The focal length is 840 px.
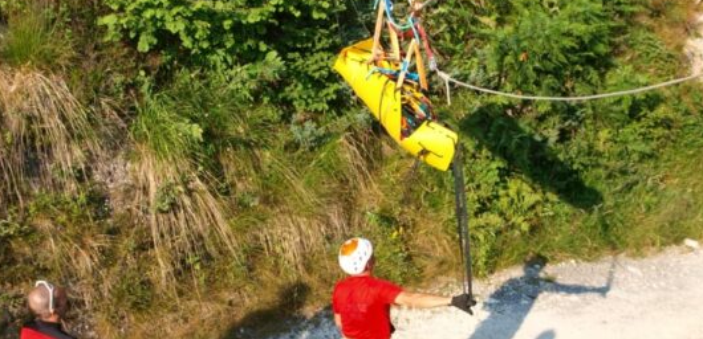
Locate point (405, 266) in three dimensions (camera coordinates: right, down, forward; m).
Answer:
(0.50, 0.91, 7.80)

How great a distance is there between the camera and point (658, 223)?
882cm

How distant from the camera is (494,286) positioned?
8.03 m

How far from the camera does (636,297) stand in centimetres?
797

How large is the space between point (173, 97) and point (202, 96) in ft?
0.88

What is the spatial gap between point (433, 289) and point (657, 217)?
108 inches

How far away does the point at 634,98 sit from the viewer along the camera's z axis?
923 centimetres

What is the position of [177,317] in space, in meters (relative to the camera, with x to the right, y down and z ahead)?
(-1.47, 1.24, 7.03)

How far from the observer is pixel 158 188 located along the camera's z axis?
7153 millimetres

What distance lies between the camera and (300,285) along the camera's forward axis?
24.5 ft

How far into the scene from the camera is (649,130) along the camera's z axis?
930 centimetres

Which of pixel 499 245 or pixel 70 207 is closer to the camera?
pixel 70 207

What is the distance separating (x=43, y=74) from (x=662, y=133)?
6.52 meters

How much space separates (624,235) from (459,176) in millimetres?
3815

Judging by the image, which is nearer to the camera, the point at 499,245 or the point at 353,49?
the point at 353,49

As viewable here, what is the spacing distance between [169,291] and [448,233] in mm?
2718

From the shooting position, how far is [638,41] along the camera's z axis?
32.8 ft

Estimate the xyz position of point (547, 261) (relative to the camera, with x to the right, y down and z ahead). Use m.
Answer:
(1.97, 0.93, 8.45)

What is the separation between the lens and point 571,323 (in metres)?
7.52

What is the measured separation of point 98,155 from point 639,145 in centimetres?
566
